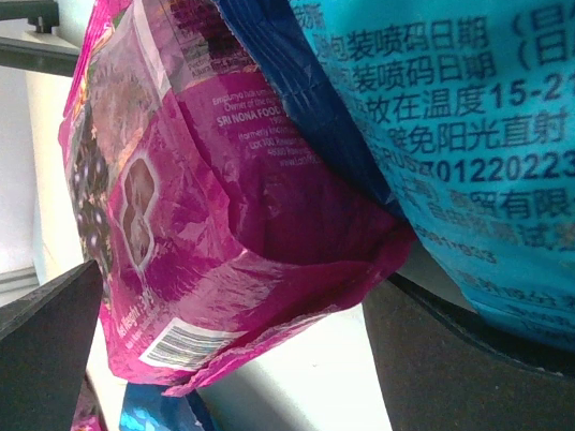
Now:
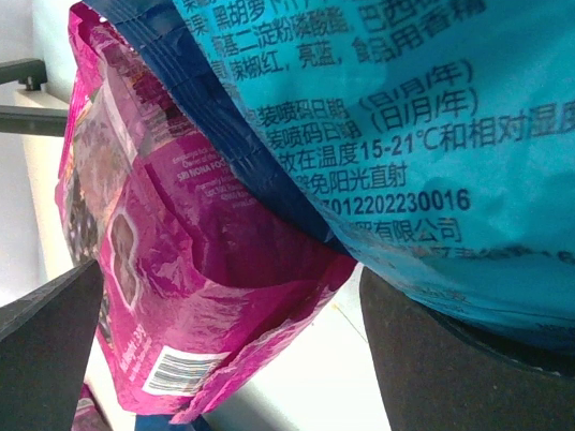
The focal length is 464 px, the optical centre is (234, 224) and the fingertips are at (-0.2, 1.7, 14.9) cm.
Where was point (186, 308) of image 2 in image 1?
[210, 279]
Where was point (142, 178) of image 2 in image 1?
[172, 118]
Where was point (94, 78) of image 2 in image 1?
out of view
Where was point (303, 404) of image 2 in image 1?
[312, 388]
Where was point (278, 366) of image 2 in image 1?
[287, 347]
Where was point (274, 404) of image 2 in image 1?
[278, 385]
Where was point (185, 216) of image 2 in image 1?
[222, 169]
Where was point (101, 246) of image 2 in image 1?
[111, 193]
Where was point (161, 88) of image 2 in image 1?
[206, 10]
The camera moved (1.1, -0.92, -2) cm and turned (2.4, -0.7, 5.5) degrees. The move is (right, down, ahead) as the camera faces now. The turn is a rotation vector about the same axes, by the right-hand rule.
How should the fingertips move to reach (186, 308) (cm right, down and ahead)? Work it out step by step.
In image 1: (210, 279)
Lens distortion: small
Without the rotation = (210, 279) rotated by (-2.4, 0.7, -5.5) degrees = (222, 301)
Shift in x = 222 - 186 = 36 px
Pixels from centre = 222 - 234 = -12 px
Depth = (focal length * move right - pixels from centre * move ahead) / shift = (464 * 1.1 - (-12) * (-2)) / 36 = (510.4 - 24) / 36 = 486.4 / 36 = 13.5 cm
Right of the camera = (x - centre x) * depth / focal length = (186 - 234) * 13.5 / 464 = -1.4 cm
Down from the camera = (y - centre y) * depth / focal length = (308 - 224) * 13.5 / 464 = 2.4 cm
From the fingertips = (right, down, depth) - fingertips = (-1.4, 2.4, 13.5) - (-0.2, 1.7, 14.9) = (-1.2, 0.7, -1.4) cm
Is that point where the fingertips would close? yes
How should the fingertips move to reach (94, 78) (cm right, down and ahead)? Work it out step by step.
In image 1: out of view, so can't triangulate
Depth by eye: about 16.8 cm
Right of the camera = (x - centre x) * depth / focal length = (94 - 234) * 16.8 / 464 = -5.1 cm
Down from the camera = (y - centre y) * depth / focal length = (78 - 224) * 16.8 / 464 = -5.3 cm
From the fingertips = (right, down, depth) - fingertips = (-5.1, -5.3, 16.8) - (-0.2, 1.7, 14.9) = (-4.9, -7.0, 1.9) cm
Is that point where the fingertips would close? no
